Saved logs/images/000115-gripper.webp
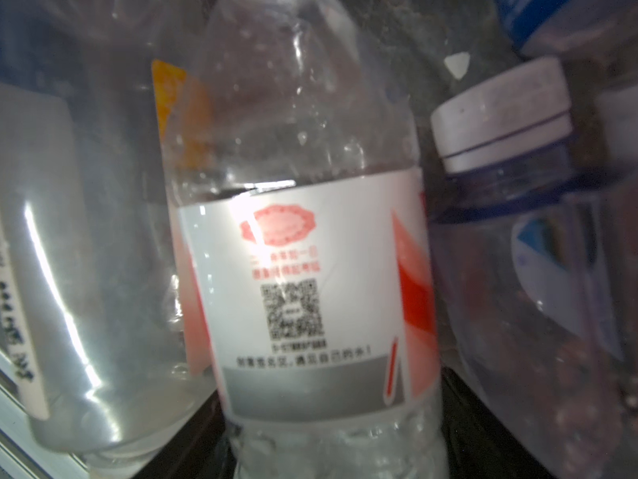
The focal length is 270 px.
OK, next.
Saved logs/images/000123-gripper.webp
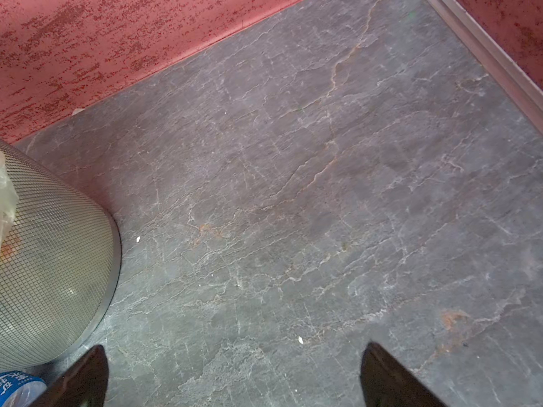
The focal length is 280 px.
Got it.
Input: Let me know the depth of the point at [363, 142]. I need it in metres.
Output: 0.343 metres
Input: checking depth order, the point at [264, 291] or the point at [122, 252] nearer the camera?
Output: the point at [264, 291]
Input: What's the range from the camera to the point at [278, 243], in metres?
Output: 0.319 metres
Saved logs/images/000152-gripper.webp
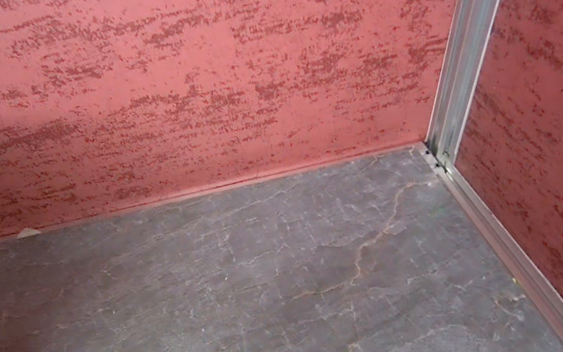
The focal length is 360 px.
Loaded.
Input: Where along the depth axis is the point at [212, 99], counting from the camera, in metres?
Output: 0.463 metres
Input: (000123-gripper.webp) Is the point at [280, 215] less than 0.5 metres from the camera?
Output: yep
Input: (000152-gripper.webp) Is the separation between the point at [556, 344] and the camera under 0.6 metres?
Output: yep
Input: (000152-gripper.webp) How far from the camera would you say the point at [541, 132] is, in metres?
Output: 0.410 metres
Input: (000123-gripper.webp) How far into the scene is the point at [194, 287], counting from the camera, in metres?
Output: 0.318 metres
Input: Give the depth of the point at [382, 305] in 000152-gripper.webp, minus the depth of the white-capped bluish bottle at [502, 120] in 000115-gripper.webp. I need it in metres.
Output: 0.305 metres
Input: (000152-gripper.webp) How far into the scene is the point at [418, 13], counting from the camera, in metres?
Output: 0.464 metres
